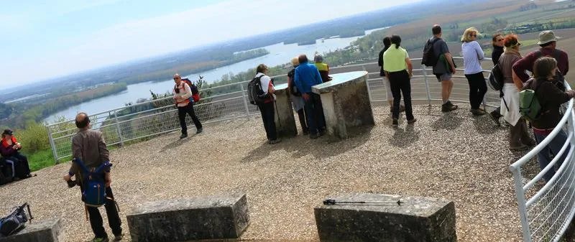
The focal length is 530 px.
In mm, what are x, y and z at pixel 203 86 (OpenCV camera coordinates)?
(-3297, -1358, 20875)

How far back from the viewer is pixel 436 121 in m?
9.46

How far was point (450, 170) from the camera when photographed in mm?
6688

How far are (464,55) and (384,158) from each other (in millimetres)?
2599

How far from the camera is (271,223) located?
5.99 m

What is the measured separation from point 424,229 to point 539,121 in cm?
198

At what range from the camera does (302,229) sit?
561 cm

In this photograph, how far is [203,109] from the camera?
49.3 feet

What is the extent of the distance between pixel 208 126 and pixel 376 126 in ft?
19.3

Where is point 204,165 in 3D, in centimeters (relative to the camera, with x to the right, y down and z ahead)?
(-157, 84, 1000)

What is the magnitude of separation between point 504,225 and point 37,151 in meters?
17.1

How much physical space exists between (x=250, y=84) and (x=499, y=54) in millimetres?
4586

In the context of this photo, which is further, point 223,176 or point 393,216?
point 223,176

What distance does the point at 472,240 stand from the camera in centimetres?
469

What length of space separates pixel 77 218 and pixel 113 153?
18.3ft

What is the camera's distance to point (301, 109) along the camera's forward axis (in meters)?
10.5

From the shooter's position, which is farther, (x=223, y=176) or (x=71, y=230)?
(x=223, y=176)

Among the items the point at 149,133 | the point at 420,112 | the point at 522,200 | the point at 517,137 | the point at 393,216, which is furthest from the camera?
the point at 149,133

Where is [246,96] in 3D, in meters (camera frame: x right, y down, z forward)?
(-1.09, -0.65, 14.03)

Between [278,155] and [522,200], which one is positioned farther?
[278,155]

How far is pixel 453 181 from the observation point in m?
6.29

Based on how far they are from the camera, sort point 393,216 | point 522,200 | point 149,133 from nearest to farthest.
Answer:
point 522,200 → point 393,216 → point 149,133

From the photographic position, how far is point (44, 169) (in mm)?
13336
